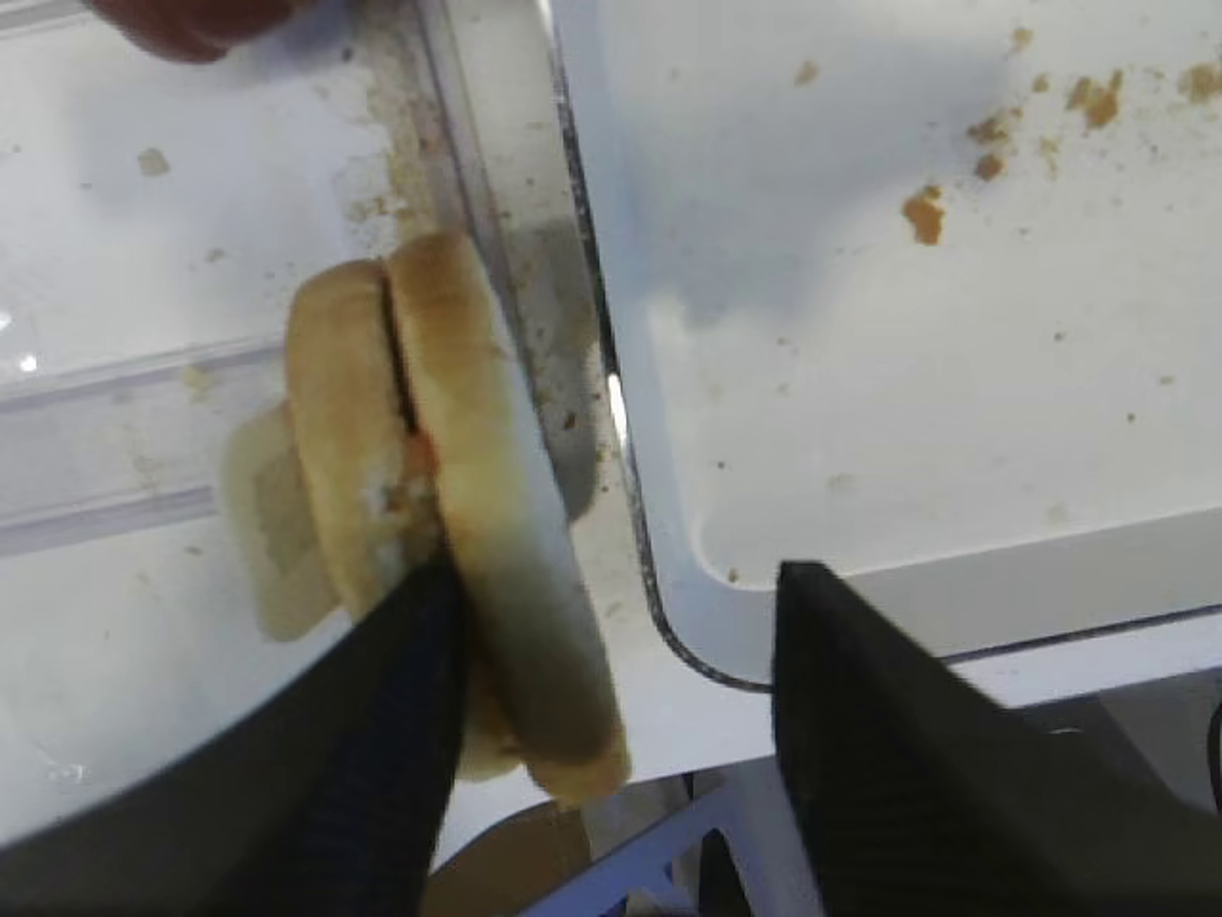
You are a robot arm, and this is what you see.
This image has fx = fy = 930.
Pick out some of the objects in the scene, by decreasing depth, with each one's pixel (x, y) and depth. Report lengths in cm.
1. white plastic tray: [919, 300], 19.9 cm
2. white plastic tray: [161, 224], 18.7 cm

